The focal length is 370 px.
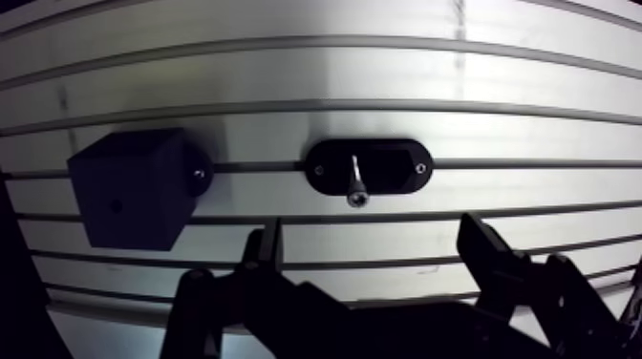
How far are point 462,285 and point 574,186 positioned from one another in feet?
0.516

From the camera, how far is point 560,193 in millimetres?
304

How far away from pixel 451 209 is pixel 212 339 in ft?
0.871

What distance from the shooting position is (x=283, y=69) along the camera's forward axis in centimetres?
26.9

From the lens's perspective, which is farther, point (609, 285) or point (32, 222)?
point (609, 285)

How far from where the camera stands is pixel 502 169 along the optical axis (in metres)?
0.296

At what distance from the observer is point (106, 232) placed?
9.78 inches

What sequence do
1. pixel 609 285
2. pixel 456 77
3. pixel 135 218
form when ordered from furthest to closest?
pixel 609 285 > pixel 456 77 > pixel 135 218

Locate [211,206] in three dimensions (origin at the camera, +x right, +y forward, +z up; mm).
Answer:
(-84, 316, -21)

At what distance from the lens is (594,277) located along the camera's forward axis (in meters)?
0.351

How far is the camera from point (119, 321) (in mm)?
365

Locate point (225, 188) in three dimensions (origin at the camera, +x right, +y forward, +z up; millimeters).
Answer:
(-70, 309, -4)

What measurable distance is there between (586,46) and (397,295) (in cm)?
30.8

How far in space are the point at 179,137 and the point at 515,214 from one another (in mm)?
315

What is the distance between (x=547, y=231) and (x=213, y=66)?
357mm

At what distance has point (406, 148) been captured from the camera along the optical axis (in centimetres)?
28.1

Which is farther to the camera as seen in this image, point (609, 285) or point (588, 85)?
point (609, 285)

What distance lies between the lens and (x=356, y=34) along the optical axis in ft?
0.848

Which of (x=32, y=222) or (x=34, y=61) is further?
(x=32, y=222)

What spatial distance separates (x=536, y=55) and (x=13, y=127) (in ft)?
1.691

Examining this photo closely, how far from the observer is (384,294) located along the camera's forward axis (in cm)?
35.0

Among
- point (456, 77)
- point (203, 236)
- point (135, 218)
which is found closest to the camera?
point (135, 218)

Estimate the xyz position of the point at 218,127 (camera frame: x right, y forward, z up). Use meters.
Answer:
(-0.072, 0.289, 0.045)
